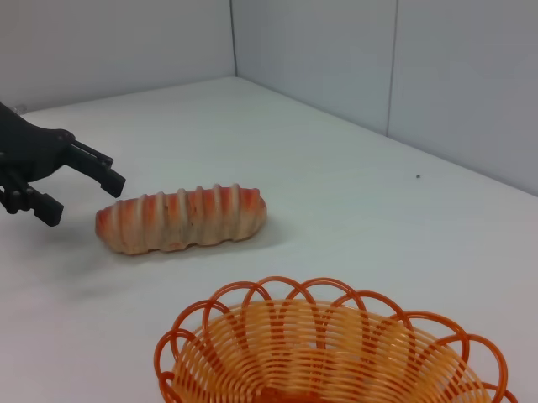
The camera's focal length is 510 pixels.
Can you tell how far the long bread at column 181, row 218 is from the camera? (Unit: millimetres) 419 mm, roughly.
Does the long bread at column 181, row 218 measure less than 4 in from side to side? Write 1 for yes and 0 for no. 1
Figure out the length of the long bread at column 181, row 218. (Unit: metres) I make the long bread at column 181, row 218 about 0.144 m.
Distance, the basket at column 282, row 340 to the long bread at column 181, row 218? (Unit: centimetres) It's about 15.6 cm.
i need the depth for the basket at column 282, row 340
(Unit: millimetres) Around 306 mm.
